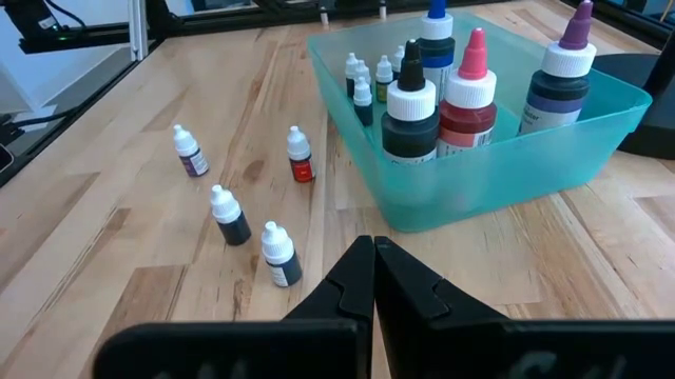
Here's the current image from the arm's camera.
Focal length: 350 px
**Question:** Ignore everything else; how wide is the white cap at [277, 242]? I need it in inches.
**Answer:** Roughly 0.7 in.

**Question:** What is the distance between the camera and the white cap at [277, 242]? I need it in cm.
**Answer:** Looks like 19.6 cm.

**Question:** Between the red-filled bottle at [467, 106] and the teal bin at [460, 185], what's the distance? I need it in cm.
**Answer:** Estimated: 4.8 cm.

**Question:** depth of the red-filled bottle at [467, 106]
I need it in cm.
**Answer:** It's 19.4 cm away.

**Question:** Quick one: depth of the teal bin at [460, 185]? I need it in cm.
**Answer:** About 21.1 cm from the camera.

